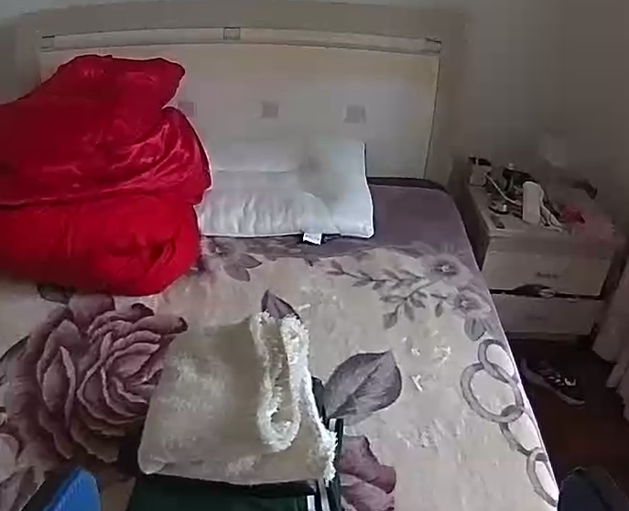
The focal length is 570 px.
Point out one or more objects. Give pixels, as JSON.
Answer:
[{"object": "folded cream fleece garment", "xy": [232, 411]}, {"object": "bundled red quilt", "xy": [85, 187]}, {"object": "nightstand", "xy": [543, 246]}]

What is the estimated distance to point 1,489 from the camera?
84.6 cm

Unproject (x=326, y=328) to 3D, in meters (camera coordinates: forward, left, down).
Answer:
(1.305, -0.028, 0.170)

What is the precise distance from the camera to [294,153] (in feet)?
5.451

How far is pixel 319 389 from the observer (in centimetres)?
114.3

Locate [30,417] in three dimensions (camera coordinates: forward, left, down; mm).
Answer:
(996, 574, 322)

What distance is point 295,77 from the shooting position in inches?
61.62

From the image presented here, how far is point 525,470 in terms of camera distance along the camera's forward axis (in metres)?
1.009

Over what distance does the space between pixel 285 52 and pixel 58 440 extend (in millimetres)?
1160

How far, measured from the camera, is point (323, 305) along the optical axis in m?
1.368

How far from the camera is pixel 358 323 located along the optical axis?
1.323m

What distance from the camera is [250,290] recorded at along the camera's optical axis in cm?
138.7
